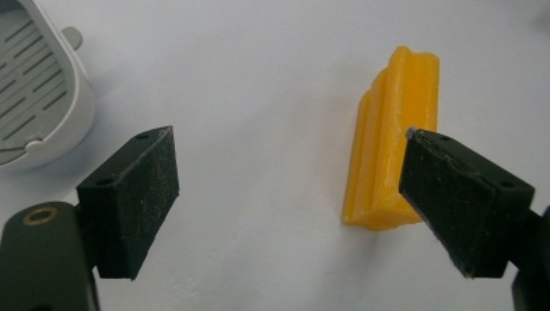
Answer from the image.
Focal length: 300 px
From the camera, the grey slotted soap dish seen at (x=21, y=104) is more distant than the yellow-orange ridged block seen at (x=392, y=164) by 1.3 inches.
The camera's distance to the spot at pixel (x=533, y=268) comes out to 2.6 inches.
From the viewpoint of this photo, the spot at pixel (x=108, y=293) is 7.4 inches away.
How much farther the spot at pixel (x=347, y=178) is than the spot at pixel (x=83, y=238) from the camera: 6.5 inches.
The range offset of the spot at pixel (x=493, y=143) beyond the spot at pixel (x=69, y=34) is 1.9 inches.
The vector from the spot at pixel (x=347, y=178) to the grey slotted soap dish seen at (x=21, y=104) has a length of 9.1 inches.
A string stretched from the spot at pixel (x=493, y=143) to the yellow-orange ridged block seen at (x=392, y=164) would measure 5.8 inches.
